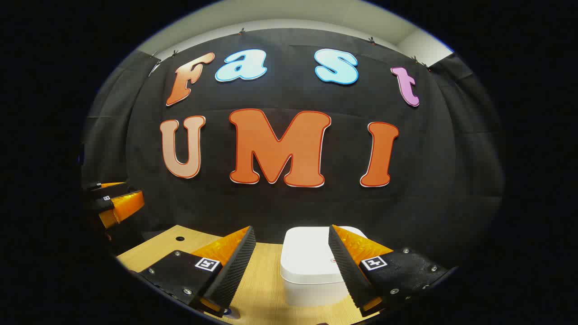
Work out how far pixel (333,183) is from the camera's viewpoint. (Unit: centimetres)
Somewhere near 52.3 cm.
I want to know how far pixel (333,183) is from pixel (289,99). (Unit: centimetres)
Estimated: 38.4 cm.
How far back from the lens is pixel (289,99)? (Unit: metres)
Depth: 0.468 m.
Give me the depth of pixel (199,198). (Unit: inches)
20.3 in.
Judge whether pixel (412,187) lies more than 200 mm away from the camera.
yes
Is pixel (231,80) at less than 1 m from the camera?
yes
